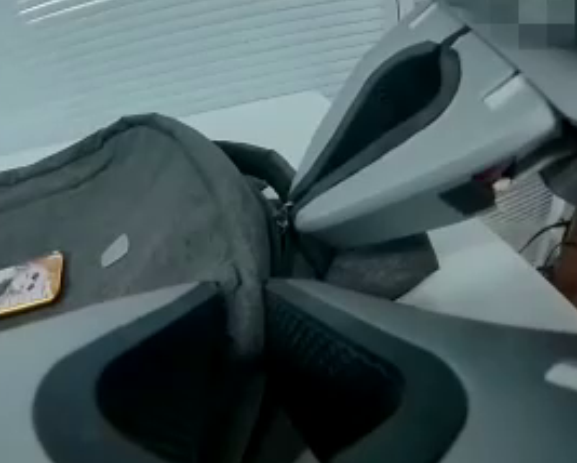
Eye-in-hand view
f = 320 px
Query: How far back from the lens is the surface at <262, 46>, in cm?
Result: Roughly 52.1 centimetres.
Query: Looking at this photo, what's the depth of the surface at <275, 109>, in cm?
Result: The camera is 52.1 centimetres from the surface at <275, 109>.
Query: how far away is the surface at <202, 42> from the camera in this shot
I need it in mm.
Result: 493 millimetres or so.
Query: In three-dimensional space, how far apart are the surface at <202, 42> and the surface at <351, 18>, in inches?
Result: Close to 11.4 inches.
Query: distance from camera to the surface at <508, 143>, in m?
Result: The camera is 0.077 metres from the surface at <508, 143>.
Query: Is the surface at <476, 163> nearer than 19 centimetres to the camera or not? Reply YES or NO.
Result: YES
